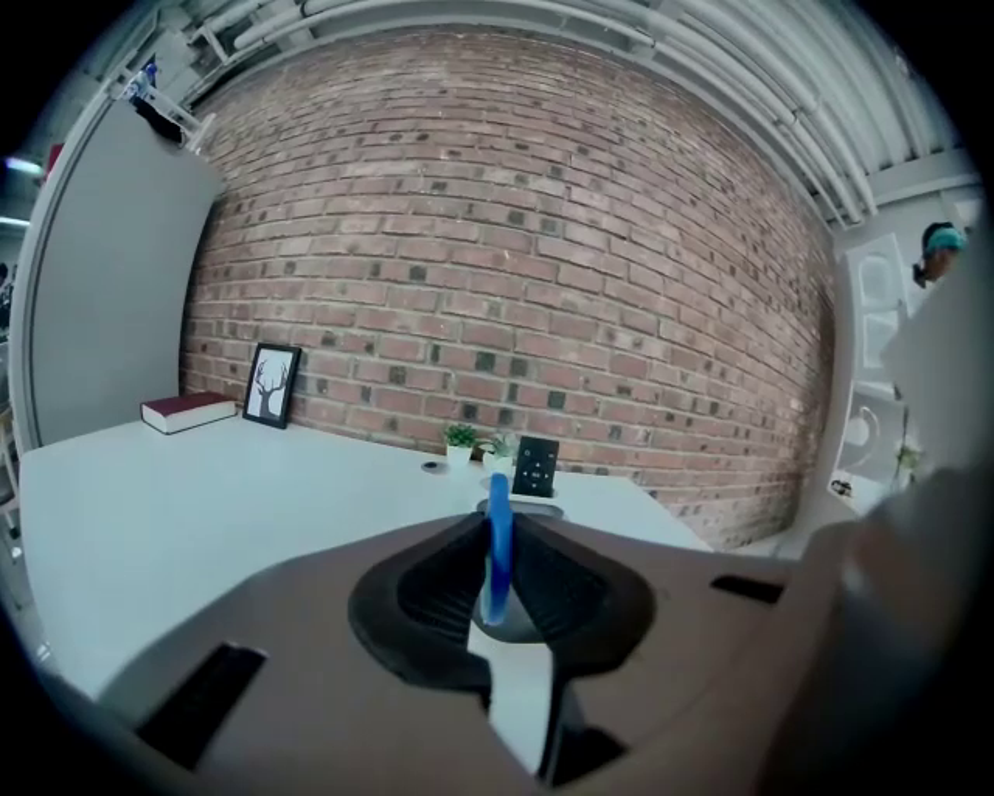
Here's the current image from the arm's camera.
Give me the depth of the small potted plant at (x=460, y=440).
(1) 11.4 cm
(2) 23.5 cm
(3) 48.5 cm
3
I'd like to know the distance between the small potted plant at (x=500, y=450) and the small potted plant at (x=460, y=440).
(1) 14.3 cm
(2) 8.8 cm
2
